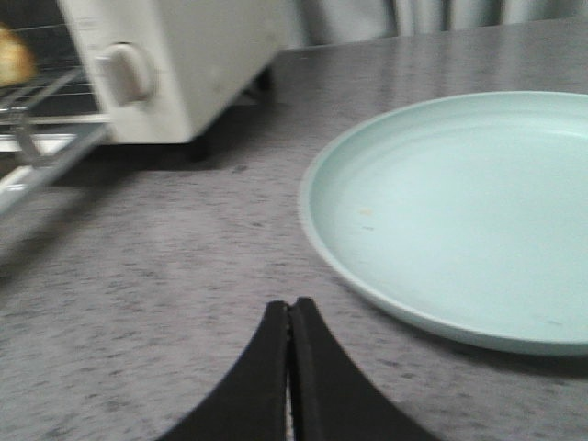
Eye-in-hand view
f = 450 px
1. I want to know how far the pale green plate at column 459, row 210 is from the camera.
That's 24.1 centimetres.
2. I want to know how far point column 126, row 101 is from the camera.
That's 28.4 centimetres.
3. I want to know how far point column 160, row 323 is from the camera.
That's 20.9 centimetres.
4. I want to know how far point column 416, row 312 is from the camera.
That's 15.8 centimetres.
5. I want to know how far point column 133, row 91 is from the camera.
That's 28.3 centimetres.
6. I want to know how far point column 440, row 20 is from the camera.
That's 53.5 centimetres.
